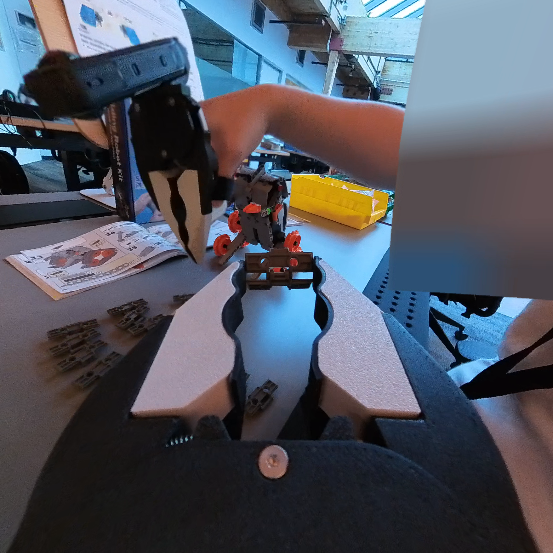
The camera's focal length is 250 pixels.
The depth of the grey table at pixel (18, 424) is 16.9 centimetres.
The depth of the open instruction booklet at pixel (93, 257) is 36.0 centimetres.
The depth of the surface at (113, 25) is 47.8 centimetres.
